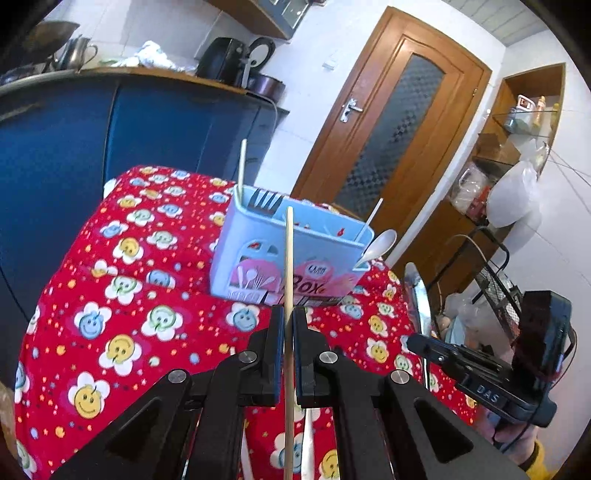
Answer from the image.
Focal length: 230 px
Tell me by how much the spot at column 405, row 131 is farther from the camera than the spot at column 250, row 434.
A) 19.0 inches
B) 41.4 inches

B)

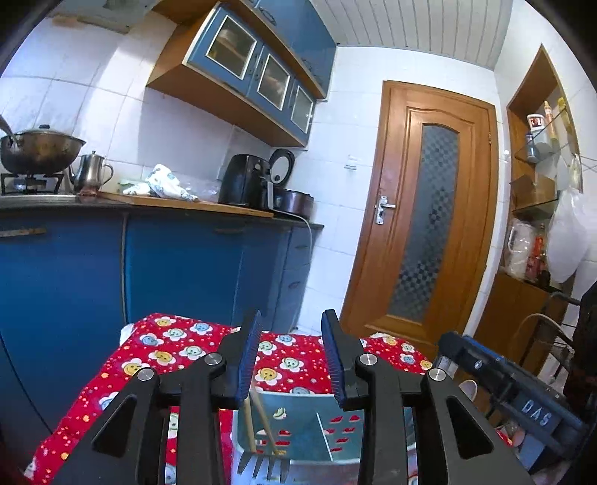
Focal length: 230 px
Tell me by how much the spot at column 410, row 115 is farther from the camera than the spot at column 193, row 344.
A) 33.1 inches
B) 60.1 inches
C) 18.3 inches
D) 108.9 inches

A)

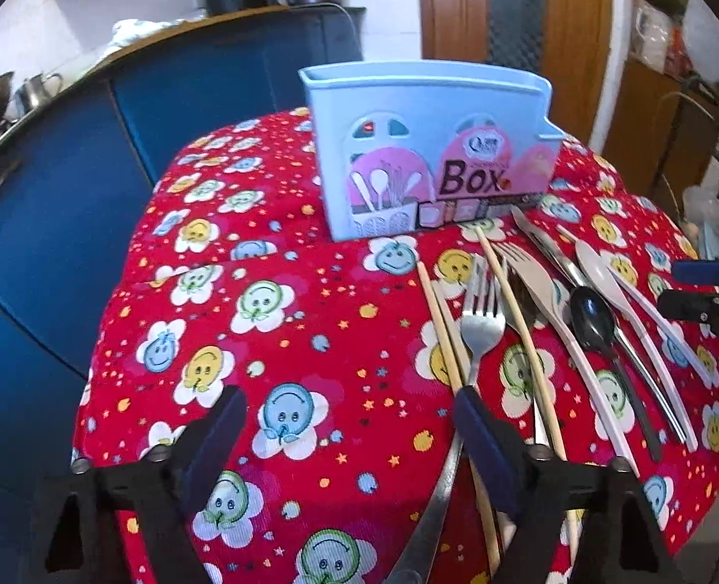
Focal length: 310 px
Tell me by how much the spot at column 95, row 249 is farther from the camera than the spot at column 173, row 229.
A) 10.6 inches
B) 4.1 inches
C) 6.6 inches

C)

